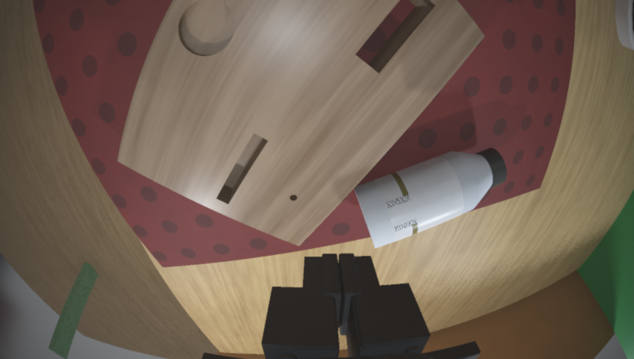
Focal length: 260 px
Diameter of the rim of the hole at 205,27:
3 cm
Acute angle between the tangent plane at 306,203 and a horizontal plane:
0 deg
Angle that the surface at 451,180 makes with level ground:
52 deg
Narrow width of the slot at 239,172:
1 cm
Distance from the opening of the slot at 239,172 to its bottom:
2 cm
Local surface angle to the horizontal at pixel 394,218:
29 deg
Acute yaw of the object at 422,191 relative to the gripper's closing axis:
21 deg
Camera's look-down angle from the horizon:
55 deg
